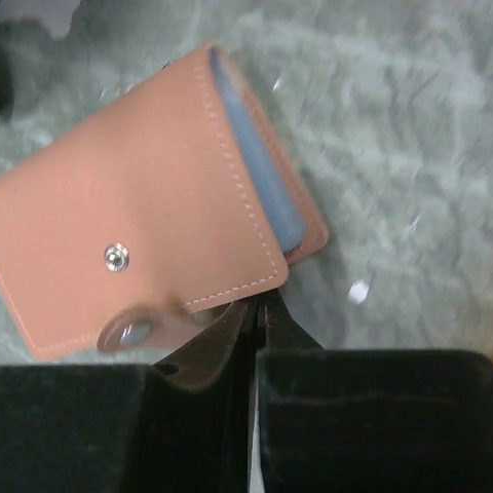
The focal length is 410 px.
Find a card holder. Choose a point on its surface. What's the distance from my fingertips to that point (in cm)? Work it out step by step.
Where the fingertips would meet: pixel (268, 289), depth ≈ 14.9 cm
Card holder: pixel (142, 221), depth ≈ 12.4 cm
Forward = object depth - fingertip depth = 12.4 - 14.9 = -2.5 cm
Right of the fingertips ≈ -3.8 cm
Down from the fingertips ≈ -2.4 cm
Distance = √(forward² + right² + down²) = √((-2.5)² + (-3.8)² + (-2.4)²) = 5.1 cm
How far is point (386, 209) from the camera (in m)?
0.134
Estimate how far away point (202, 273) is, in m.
0.123
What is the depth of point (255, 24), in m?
0.127
